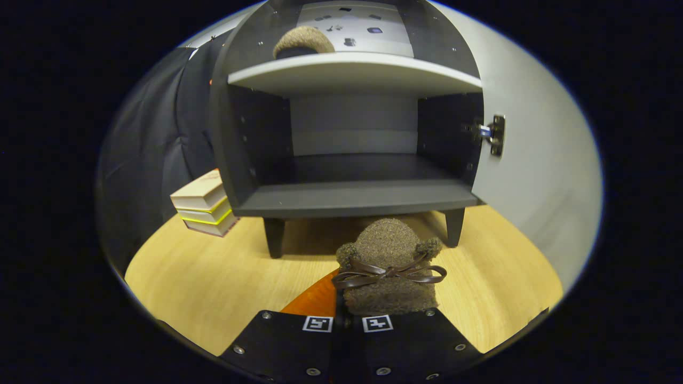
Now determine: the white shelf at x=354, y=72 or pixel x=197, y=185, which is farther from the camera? Depth comparison of the white shelf at x=354, y=72 and pixel x=197, y=185: the farther is pixel x=197, y=185.
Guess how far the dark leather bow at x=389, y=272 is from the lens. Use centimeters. Looking through the camera, the dark leather bow at x=389, y=272 is about 10.5 centimeters away.
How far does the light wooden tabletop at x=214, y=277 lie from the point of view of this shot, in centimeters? The z-distance from the camera to the light wooden tabletop at x=214, y=277 is 20.8 centimeters.
